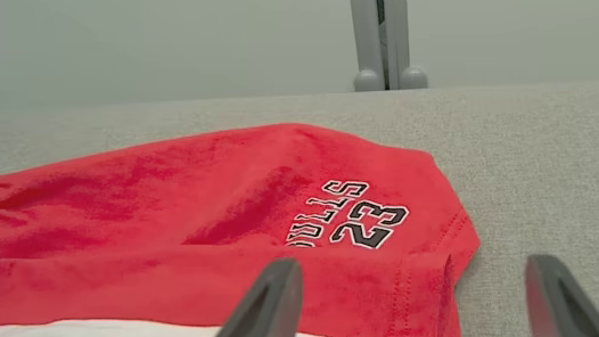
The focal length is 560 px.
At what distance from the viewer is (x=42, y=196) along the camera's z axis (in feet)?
1.080

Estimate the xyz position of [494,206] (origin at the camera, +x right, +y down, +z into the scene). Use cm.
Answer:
(11.0, 2.1, 30.5)

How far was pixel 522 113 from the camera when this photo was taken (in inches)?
16.03

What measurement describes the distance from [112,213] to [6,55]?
0.747m

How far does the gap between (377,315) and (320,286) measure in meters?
0.027

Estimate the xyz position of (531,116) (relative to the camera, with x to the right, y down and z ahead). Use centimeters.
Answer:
(16.9, -3.9, 39.7)

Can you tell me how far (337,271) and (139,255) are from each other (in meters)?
0.091

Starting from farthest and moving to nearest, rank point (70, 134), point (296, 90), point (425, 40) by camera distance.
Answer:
point (296, 90)
point (425, 40)
point (70, 134)

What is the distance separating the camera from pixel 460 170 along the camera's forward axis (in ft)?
1.119

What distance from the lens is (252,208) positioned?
300 mm

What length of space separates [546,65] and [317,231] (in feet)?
2.132

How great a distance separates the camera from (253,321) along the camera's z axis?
9.2cm

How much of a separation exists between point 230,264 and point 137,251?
0.152 feet

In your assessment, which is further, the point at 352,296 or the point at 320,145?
the point at 320,145

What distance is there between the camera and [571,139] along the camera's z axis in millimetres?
358

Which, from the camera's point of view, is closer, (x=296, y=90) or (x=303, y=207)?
(x=303, y=207)

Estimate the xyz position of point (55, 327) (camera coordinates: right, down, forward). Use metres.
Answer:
(-0.095, 0.063, 0.230)

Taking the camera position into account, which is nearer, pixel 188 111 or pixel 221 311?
pixel 221 311

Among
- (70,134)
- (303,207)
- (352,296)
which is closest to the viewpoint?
(352,296)

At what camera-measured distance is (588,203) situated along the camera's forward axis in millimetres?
295

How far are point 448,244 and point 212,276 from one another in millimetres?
109

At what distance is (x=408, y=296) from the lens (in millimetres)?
219

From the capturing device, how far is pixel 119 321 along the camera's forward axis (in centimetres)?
22.9
